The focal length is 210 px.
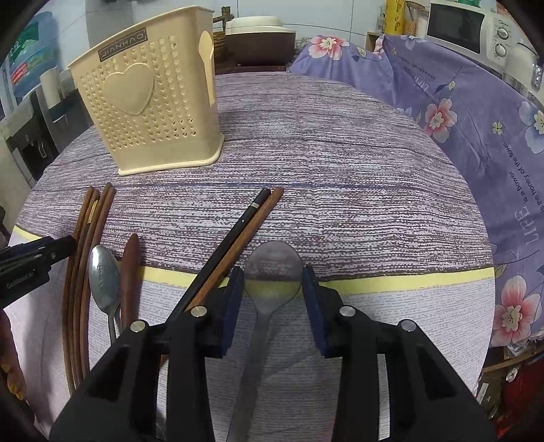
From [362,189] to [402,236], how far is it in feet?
0.180

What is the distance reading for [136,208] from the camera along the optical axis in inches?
6.48

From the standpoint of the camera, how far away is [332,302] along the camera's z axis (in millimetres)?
84

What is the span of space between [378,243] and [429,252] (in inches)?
1.91

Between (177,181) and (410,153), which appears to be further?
(410,153)

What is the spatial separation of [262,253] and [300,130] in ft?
0.573

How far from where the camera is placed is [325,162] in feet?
0.647

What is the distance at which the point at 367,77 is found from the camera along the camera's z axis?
538 millimetres

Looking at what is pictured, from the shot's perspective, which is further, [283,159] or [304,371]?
[283,159]

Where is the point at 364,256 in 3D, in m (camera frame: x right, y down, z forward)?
(0.063, 0.025, 0.132)

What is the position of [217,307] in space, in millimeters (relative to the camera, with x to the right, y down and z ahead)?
(-23, 37, 80)

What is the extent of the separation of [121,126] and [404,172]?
0.953 feet

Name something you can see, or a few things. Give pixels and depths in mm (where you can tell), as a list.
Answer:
- brown chopstick (253, 227): 144 mm
- brown wooden spoon (131, 261): 121 mm
- cream perforated utensil holder (153, 101): 136 mm
- microwave (458, 30)
- floral purple cloth (476, 119)
- metal spoon (273, 268): 121 mm

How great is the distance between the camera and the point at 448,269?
0.119 metres

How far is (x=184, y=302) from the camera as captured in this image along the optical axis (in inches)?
4.30

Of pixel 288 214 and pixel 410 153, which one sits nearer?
pixel 288 214

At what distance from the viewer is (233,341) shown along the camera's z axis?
0.102m

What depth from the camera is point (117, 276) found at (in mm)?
115
